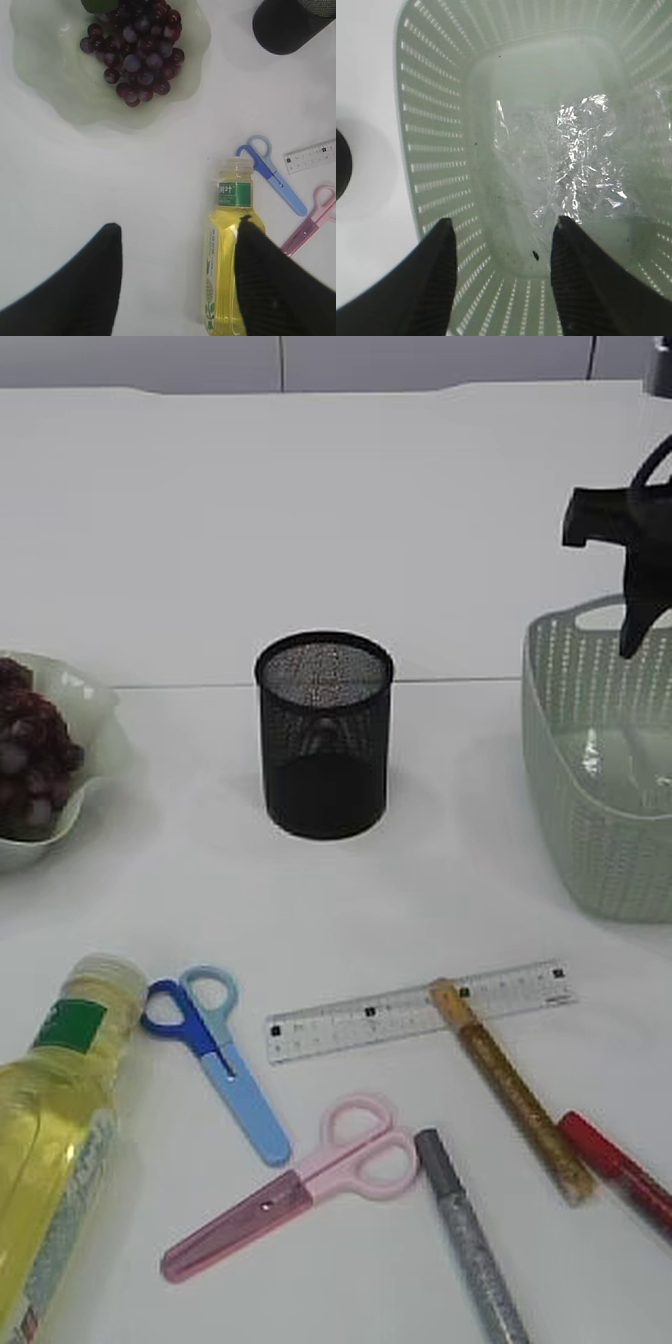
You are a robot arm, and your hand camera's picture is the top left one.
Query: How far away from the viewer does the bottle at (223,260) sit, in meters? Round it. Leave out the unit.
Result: 0.38
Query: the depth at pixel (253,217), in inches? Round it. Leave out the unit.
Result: 15
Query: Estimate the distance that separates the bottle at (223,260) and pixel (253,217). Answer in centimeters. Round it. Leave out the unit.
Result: 6
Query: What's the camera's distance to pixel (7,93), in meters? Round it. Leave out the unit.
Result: 0.42
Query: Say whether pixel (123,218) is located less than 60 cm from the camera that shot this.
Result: yes
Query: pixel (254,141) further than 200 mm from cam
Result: yes
